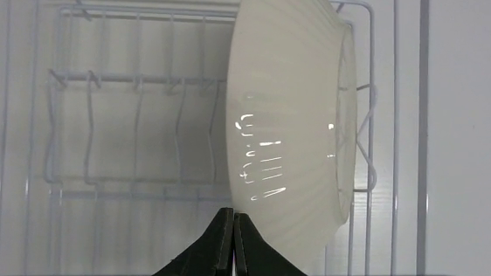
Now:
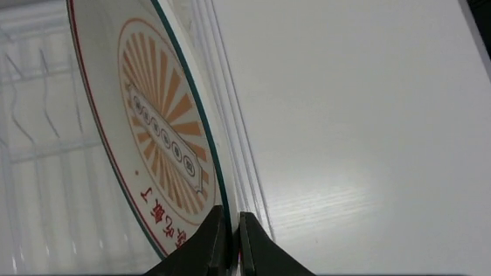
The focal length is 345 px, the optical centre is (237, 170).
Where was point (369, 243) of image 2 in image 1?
out of view
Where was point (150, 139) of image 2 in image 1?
out of view
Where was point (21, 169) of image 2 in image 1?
[71, 204]
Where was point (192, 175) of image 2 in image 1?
moved
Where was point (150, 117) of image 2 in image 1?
out of view
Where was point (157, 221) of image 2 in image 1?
moved
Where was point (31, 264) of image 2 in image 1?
out of view
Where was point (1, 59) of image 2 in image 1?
[69, 40]
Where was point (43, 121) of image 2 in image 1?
[111, 146]
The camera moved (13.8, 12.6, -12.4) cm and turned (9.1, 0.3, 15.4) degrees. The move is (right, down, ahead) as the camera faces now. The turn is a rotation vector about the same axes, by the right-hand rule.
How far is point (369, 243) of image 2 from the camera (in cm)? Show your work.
Match in image 1: out of view, so can't triangulate
Estimated depth ≈ 43.4 cm
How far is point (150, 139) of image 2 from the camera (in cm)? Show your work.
Match in image 1: out of view, so can't triangulate
Estimated depth ≈ 21.6 cm
